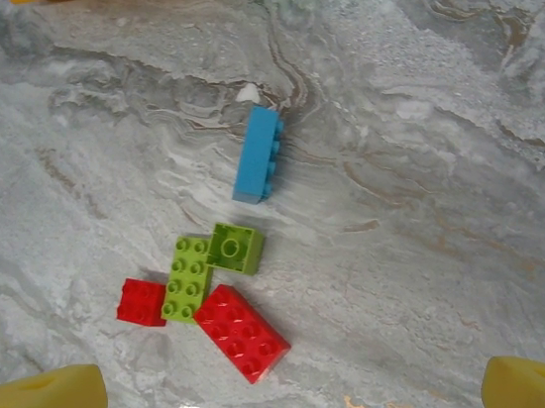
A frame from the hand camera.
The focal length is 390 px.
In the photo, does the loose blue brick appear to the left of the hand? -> yes
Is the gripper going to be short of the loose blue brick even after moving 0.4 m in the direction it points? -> no
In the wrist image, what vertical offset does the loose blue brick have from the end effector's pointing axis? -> up 0.007 m
